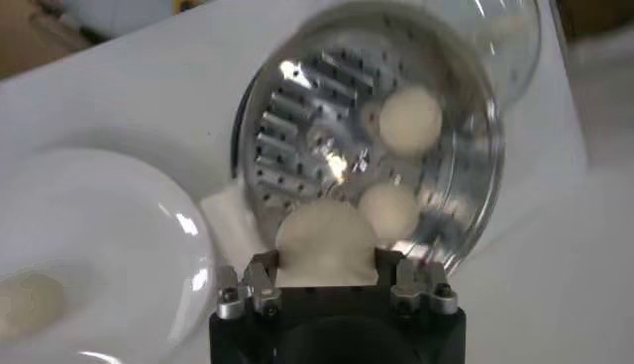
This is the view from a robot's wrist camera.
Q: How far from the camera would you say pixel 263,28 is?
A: It's about 485 mm away.
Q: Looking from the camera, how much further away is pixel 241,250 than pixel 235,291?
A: Pixel 241,250 is farther by 162 mm.
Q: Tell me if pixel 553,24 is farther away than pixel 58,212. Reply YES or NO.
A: YES
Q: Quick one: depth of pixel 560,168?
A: That's 720 mm.
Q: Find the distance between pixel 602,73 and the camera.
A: Maybe 740 mm.
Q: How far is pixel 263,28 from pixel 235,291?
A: Approximately 443 mm.
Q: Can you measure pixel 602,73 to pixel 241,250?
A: That's roughly 901 mm.
